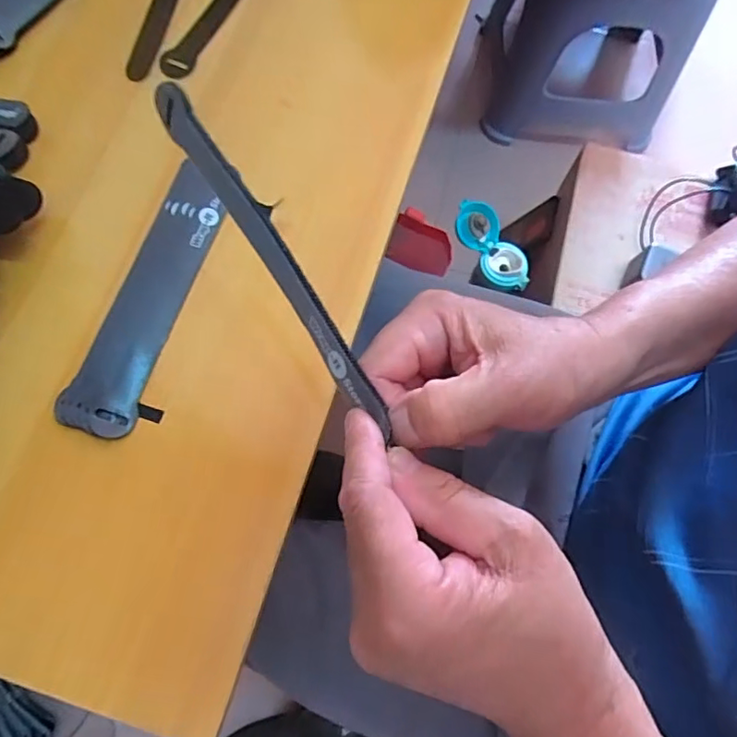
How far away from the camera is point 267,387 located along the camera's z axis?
366mm

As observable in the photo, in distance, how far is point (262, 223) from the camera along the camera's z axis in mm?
250

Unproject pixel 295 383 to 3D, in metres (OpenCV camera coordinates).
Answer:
(-0.049, 0.010, 0.368)

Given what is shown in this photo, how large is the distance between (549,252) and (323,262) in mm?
483

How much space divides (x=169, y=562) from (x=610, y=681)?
247 millimetres

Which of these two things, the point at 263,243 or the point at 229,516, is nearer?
the point at 263,243

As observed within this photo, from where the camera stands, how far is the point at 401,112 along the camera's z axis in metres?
0.794

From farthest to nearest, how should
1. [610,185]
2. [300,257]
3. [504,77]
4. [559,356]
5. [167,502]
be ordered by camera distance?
[504,77]
[610,185]
[300,257]
[167,502]
[559,356]

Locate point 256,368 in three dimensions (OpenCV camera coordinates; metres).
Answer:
(-0.074, 0.000, 0.368)

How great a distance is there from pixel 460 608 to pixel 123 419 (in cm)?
24.1

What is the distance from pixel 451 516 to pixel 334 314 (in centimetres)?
19.6

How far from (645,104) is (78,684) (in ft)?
3.514

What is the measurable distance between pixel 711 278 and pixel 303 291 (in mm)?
209

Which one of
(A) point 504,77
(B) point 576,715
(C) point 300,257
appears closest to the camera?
(B) point 576,715

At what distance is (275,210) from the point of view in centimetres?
38.6

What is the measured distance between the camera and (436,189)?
1093 mm

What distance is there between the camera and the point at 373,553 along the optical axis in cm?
19.3

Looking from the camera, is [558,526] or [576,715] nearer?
[576,715]

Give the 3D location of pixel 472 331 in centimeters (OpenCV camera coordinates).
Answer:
(4.5, -1.6, 23.9)

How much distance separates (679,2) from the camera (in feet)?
2.490

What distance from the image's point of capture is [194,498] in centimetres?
35.0

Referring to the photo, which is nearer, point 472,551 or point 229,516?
point 472,551

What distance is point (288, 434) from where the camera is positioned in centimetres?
36.2
